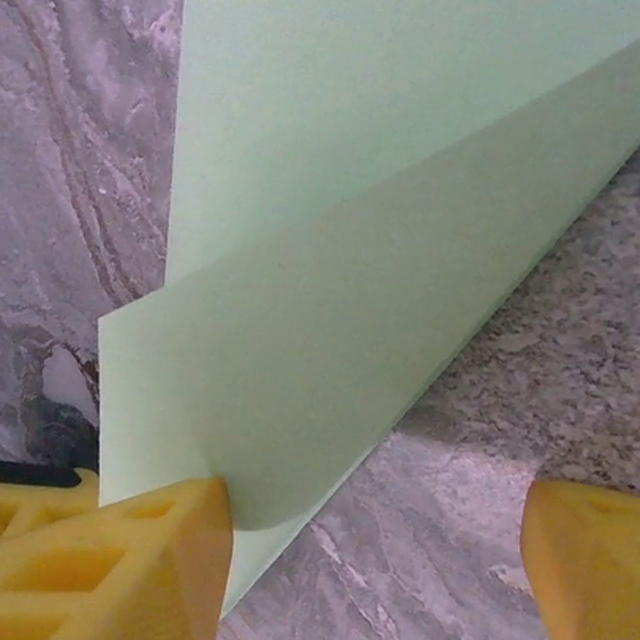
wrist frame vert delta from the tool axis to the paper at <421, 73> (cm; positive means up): +6
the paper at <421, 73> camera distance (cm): 8
